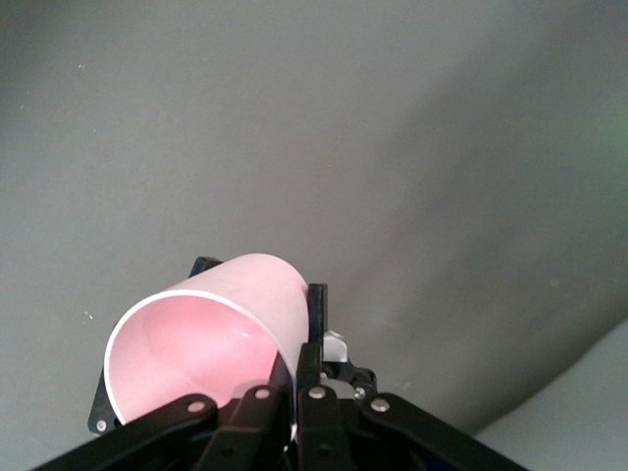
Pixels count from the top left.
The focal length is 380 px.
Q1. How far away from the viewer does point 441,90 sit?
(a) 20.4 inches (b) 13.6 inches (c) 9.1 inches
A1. a

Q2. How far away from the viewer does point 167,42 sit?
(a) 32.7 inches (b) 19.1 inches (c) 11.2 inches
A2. b

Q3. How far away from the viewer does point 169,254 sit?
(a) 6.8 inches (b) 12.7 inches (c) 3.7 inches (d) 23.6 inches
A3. d

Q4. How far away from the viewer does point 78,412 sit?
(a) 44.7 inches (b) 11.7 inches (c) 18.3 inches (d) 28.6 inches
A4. d

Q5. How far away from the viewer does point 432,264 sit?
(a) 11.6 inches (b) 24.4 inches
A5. b

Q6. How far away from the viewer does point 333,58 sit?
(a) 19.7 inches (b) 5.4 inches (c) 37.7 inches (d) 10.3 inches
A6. a

